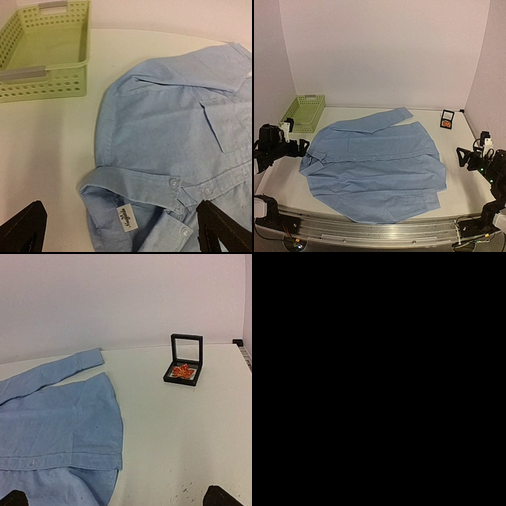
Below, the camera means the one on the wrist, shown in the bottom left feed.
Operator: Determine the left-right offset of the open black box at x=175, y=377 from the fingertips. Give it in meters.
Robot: Right by 0.125m
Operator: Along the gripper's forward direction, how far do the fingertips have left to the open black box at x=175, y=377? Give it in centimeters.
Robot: ~33.0cm
